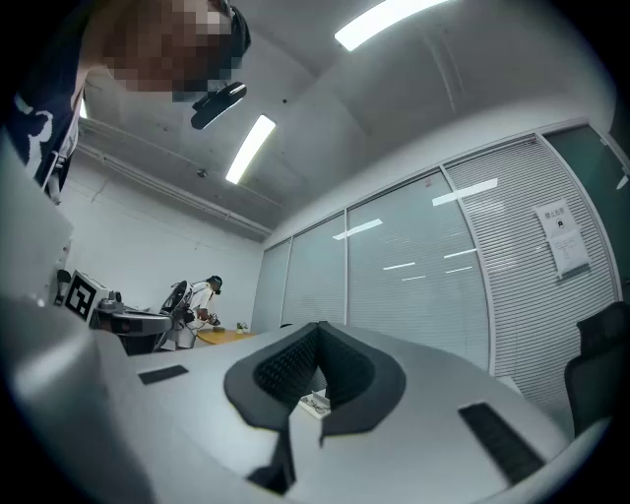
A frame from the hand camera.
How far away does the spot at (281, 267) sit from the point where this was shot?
The camera is 245.1 centimetres from the spot at (281, 267).

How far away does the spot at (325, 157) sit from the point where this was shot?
The camera is 233.9 centimetres from the spot at (325, 157).

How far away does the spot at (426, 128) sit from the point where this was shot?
The camera is 117.2 centimetres from the spot at (426, 128).

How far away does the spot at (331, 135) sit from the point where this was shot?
The camera is 198.0 centimetres from the spot at (331, 135).

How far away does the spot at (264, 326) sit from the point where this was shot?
The camera is 226.2 centimetres from the spot at (264, 326).

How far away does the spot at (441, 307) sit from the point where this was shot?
The camera is 77.2 centimetres from the spot at (441, 307).

